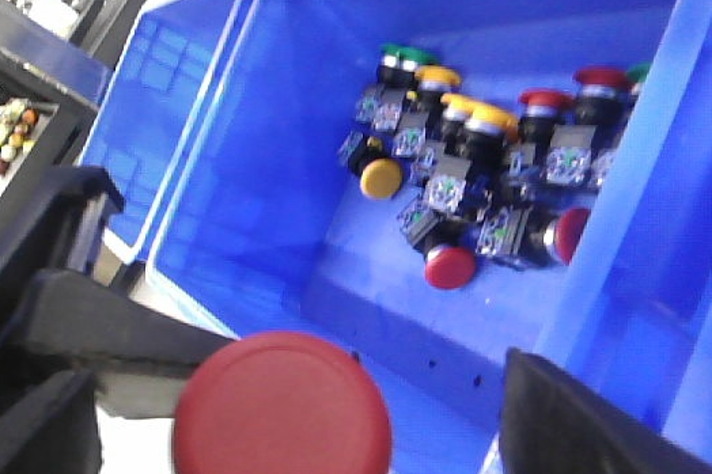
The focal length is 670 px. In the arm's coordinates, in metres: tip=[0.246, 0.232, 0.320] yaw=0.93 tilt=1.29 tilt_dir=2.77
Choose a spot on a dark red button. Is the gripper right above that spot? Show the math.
Dark red button: pixel (450, 268)
Where the gripper would land: (302, 412)
Offset right in the picture ≈ -0.092 m (as if seen from straight overhead; perspective puts the point's pixel right of the landing spot)
Offset up in the picture ≈ 0.273 m
Picture right, in the arm's axes = (cos(yaw), sin(yaw)) = (cos(0.93), sin(0.93)) = (0.598, 0.802)
Picture up, in the arm's axes = (-sin(yaw), cos(yaw)) = (-0.802, 0.598)
Move = offset right × picture right + offset up × picture up = -0.092 × (0.598, 0.802) + 0.273 × (-0.802, 0.598) = (-0.274, 0.089) m
Goal = tip + move = (0.246, 0.232) + (-0.274, 0.089) = (-0.028, 0.321) m
Length of the move = √((-0.274)² + 0.089²) = 0.288 m
Lined up (within 0.02 m)? 0.288 ≥ 0.02, so no
